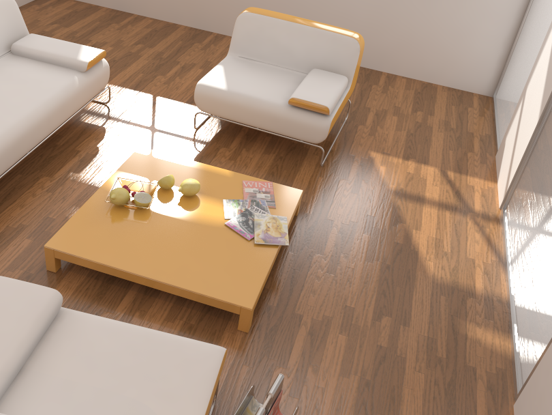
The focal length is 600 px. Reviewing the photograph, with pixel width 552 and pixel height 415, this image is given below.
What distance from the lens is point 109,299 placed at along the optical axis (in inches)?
107

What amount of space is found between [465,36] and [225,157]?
98.5 inches

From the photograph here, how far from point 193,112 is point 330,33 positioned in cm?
110

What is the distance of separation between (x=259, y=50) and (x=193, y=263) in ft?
6.63

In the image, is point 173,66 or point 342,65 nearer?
point 342,65

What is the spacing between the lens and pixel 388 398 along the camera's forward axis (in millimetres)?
2513

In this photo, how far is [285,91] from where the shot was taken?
393 cm

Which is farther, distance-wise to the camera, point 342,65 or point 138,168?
point 342,65

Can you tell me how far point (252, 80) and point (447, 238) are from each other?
161cm

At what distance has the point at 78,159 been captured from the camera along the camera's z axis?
360 centimetres

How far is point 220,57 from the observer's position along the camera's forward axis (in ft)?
16.9

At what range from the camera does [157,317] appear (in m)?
2.68

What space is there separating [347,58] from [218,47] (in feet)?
5.33

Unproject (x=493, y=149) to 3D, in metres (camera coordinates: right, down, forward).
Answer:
(1.59, -0.42, 4.47)

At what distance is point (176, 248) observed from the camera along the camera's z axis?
9.34 feet

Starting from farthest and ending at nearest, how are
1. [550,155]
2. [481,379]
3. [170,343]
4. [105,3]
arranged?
[105,3] > [550,155] > [481,379] > [170,343]

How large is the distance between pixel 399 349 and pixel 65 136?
7.89ft

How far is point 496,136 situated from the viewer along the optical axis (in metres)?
4.61

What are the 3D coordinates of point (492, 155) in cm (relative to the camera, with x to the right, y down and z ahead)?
(156, -37, 439)

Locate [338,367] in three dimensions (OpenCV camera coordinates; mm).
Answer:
(267, 686, 2605)

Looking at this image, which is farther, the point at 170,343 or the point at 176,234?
the point at 176,234

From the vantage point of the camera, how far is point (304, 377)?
2534 millimetres

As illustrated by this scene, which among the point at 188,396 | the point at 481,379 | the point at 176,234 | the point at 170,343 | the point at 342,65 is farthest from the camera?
the point at 342,65
